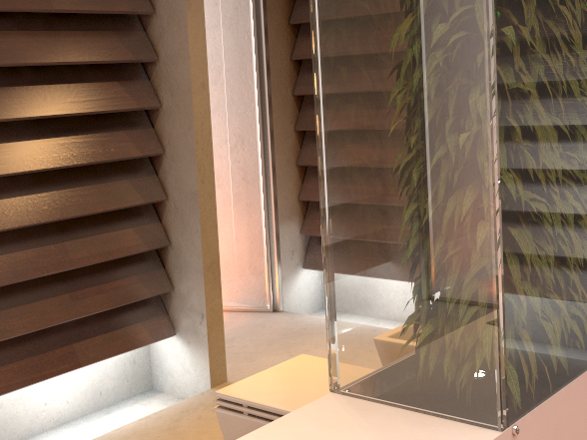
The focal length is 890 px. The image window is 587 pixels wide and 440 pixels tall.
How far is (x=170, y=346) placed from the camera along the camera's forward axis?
372 centimetres

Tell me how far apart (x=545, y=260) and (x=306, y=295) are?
10.9 ft

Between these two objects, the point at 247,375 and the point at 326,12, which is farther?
the point at 247,375

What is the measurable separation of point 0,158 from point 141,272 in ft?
2.71

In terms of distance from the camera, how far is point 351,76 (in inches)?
63.4

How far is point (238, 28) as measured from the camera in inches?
179

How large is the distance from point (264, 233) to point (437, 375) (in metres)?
3.13

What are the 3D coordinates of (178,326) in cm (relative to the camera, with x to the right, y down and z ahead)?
(-48, 44, 367)

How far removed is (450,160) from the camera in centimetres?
152

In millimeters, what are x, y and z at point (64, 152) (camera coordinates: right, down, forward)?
(-843, -248, 3193)

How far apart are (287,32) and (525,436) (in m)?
3.37

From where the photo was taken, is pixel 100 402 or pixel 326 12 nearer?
pixel 326 12

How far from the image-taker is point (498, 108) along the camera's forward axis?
1.48 metres

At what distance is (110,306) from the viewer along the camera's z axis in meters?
3.38

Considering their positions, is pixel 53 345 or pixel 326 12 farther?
pixel 53 345

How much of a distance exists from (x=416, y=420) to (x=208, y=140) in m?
2.09

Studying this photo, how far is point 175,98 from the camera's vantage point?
349cm

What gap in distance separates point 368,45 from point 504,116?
0.27 metres

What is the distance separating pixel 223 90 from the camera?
4623 mm

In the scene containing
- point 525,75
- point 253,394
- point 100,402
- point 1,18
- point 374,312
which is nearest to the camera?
point 525,75

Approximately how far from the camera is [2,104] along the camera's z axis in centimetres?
297

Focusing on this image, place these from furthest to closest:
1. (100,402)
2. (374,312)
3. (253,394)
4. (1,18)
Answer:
1. (100,402)
2. (1,18)
3. (253,394)
4. (374,312)

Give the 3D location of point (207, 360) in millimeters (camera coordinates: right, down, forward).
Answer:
(-350, 567, 3599)
